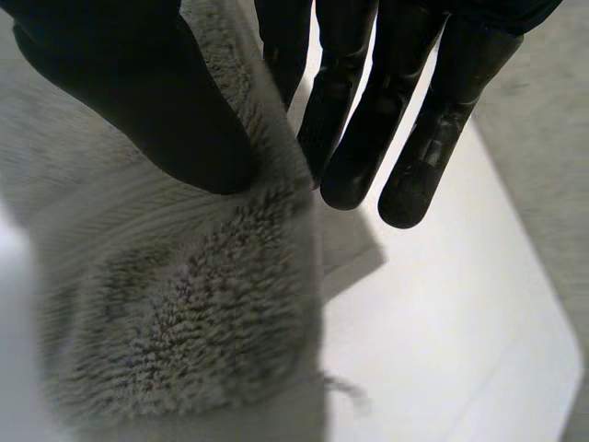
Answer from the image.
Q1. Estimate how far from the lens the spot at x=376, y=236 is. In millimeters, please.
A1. Roughly 347 mm from the viewpoint.

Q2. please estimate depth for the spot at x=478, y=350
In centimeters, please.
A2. Maybe 39.7 cm.

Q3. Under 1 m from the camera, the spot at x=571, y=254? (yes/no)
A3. yes

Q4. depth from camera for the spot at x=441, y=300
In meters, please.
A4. Estimated at 0.380 m.

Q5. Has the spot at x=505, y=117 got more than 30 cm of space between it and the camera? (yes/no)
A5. yes

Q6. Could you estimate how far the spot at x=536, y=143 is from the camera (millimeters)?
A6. I'd estimate 552 mm.

